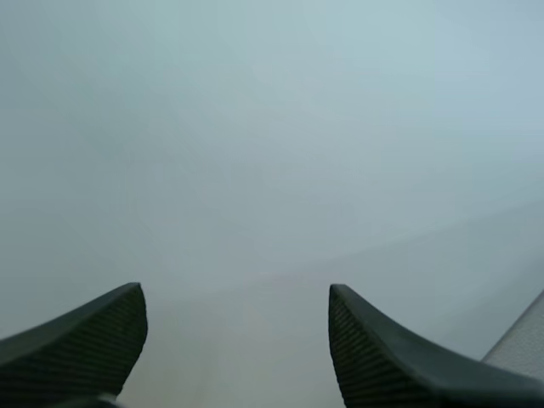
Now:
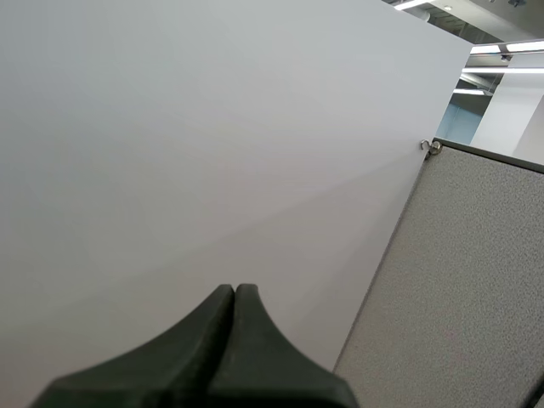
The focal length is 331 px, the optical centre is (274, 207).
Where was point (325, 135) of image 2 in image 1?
[503, 146]
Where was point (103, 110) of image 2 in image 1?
[223, 89]
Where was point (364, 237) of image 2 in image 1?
[513, 281]
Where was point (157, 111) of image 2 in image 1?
[290, 95]
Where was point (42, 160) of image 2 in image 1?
[144, 144]
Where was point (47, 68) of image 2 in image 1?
[165, 29]
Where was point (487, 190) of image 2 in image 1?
out of view
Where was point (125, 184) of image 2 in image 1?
[234, 183]
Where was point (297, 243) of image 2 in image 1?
[426, 277]
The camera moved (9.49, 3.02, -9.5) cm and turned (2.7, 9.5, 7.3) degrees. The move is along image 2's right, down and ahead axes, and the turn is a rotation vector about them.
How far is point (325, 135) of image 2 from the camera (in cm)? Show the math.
Match in image 1: (503, 146)
Lens distortion: small
Corrected for the turn = (503, 146) rotated by (-2.7, -9.5, -7.3) degrees = (421, 144)
Disparity in x = 421 − 325 = 96 px
Pixels from centre = 421 − 274 = 147 px
Depth = (focal length × move right − pixels from centre × move ahead) ÷ disparity = (331 × 9.49 − 147 × (-9.5)) ÷ 96 = (3141.19 − (-1396.5)) ÷ 96 = 4537.69 ÷ 96 = 47.3 cm
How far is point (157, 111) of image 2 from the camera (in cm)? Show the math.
Match in image 1: (290, 95)
Lens distortion: small
Corrected for the turn = (290, 95) rotated by (-2.7, -9.5, -7.3) degrees = (222, 114)
Disparity in x = 222 − 157 = 65 px
Pixels from centre = 222 − 274 = -52 px
Depth = (focal length × move right − pixels from centre × move ahead) ÷ disparity = (331 × 9.49 − (-52) × (-9.5)) ÷ 65 = (3141.19 − 494) ÷ 65 = 2647.19 ÷ 65 = 40.7 cm
